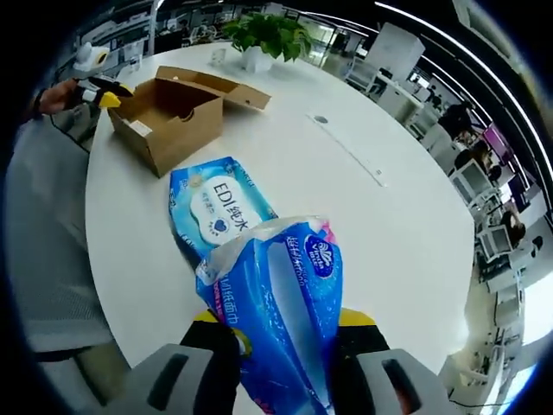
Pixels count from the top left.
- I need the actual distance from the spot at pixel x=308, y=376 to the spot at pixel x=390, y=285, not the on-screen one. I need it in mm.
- The distance of the spot at pixel x=308, y=376 from the spot at pixel x=390, y=285 is about 263 mm.
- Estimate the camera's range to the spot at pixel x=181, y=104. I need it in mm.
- In camera coordinates, the spot at pixel x=181, y=104 has a depth of 307 mm.
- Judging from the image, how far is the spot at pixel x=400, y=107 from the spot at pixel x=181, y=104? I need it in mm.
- A string stretched from the spot at pixel x=400, y=107 to the spot at pixel x=181, y=104 would measure 3063 mm.
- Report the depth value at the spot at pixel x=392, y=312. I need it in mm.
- The spot at pixel x=392, y=312 lies at roughly 239 mm from the camera.
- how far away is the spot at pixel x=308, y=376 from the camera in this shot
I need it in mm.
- The estimated depth of the spot at pixel x=308, y=376 from the camera is 65 mm.
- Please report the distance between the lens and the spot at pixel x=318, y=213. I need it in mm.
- From the viewpoint of this photo, the spot at pixel x=318, y=213 is 290 mm away.
